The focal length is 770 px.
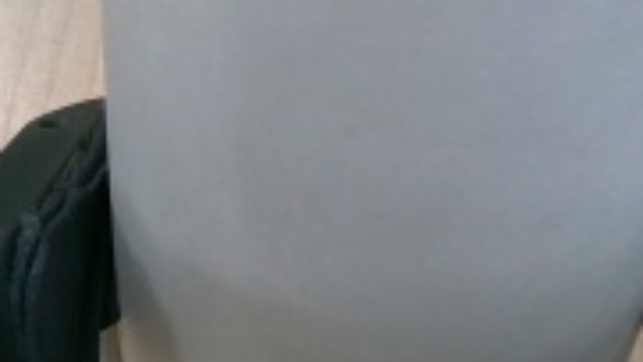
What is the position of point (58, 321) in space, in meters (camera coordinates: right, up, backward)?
(-0.026, -0.014, -0.076)

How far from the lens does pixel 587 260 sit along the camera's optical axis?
0.217 ft

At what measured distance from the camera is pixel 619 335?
79 mm

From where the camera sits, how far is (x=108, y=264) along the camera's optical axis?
0.291 ft

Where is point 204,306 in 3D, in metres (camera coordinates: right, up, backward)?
(-0.011, -0.012, -0.074)

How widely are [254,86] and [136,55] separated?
1.3 centimetres

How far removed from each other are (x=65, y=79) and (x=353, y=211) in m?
0.12

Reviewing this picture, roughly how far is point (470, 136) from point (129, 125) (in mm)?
31

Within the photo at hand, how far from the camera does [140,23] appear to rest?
0.06 metres

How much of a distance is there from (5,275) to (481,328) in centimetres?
4.2

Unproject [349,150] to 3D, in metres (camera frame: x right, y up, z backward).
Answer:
(0.002, 0.002, -0.058)

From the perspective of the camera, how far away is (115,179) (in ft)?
0.25

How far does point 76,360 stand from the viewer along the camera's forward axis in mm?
81

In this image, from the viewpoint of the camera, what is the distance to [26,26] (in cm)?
16.7

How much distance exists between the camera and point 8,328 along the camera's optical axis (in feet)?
0.23

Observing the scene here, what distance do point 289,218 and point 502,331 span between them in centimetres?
2.2

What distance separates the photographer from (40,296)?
0.233 feet
